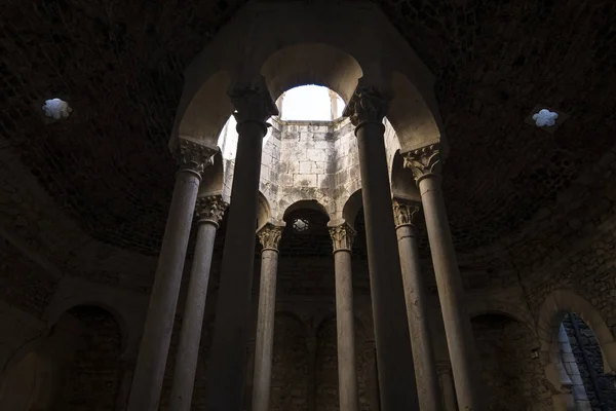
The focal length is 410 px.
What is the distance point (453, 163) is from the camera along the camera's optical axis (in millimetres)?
7992

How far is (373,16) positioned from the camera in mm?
5465

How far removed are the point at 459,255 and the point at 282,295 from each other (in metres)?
4.83

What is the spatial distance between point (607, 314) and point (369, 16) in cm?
690

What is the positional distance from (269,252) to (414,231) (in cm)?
319

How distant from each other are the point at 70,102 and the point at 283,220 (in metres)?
4.78

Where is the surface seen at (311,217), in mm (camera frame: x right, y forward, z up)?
(91, 10469, -300)

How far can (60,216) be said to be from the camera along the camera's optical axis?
28.4 ft

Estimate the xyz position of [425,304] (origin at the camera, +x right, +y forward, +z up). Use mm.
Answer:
(1835, 6438, -1546)

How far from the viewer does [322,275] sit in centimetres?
1156

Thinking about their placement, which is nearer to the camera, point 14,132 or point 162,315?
point 162,315

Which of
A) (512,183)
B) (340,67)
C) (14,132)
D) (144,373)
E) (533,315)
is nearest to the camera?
(144,373)

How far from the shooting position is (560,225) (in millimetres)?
8680

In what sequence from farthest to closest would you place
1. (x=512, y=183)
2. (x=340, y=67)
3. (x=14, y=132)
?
(x=512, y=183) → (x=14, y=132) → (x=340, y=67)

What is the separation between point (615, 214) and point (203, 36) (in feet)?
24.9

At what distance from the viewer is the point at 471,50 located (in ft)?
19.3

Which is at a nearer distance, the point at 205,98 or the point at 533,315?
the point at 205,98

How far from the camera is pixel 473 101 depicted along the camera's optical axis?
669 centimetres

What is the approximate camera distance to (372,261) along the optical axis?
13.8ft

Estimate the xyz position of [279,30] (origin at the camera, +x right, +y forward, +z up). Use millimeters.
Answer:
(-364, 5320, 2258)

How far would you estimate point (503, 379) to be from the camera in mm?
10625

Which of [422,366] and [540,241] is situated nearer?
[422,366]

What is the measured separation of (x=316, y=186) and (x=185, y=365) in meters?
4.99
